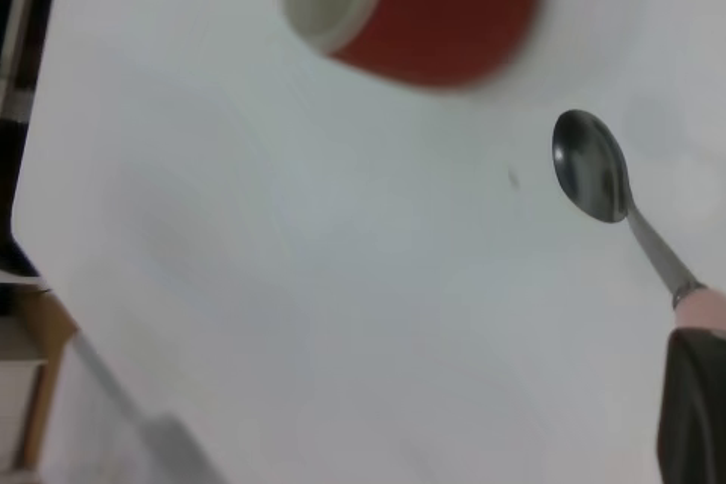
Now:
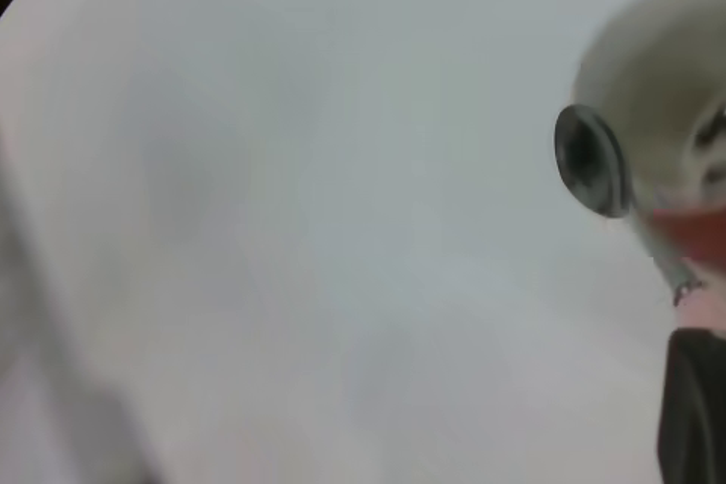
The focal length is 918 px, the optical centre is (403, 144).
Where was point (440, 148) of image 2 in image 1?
[306, 103]
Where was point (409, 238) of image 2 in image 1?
[307, 177]
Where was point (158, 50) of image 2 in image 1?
[120, 141]
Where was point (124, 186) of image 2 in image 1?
[131, 253]
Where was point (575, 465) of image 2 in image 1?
[442, 268]
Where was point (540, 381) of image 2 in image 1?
[408, 225]
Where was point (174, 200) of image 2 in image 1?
[164, 242]
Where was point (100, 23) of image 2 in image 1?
[80, 144]
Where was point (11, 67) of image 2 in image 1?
[35, 212]
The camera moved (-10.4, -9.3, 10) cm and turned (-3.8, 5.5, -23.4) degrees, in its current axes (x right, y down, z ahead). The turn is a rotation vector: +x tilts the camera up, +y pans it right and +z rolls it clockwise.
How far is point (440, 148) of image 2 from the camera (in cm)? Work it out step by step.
In image 1: (306, 103)
Lens distortion: small
Corrected for the turn = (306, 103) rotated by (3.8, -5.5, 23.4) degrees = (255, -12)
Disparity in x = 255 - 440 = -185 px
Pixels from centre = 255 - 403 = -148 px
Depth = (focal length × move right - pixels from centre × move ahead) / disparity = (918 × (-10.4) - (-148) × 10) / (-185) = (-9547.2 - (-1480)) / (-185) = -8067.2 / (-185) = 43.6 cm
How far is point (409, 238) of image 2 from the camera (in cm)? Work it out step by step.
In image 1: (307, 177)
Lens distortion: small
Corrected for the turn = (307, 177) rotated by (3.8, -5.5, 23.4) degrees = (226, 58)
Disparity in x = 226 - 409 = -183 px
Pixels from centre = 226 - 403 = -177 px
Depth = (focal length × move right - pixels from centre × move ahead) / disparity = (918 × (-10.4) - (-177) × 10) / (-183) = (-9547.2 - (-1770)) / (-183) = -7777.2 / (-183) = 42.5 cm
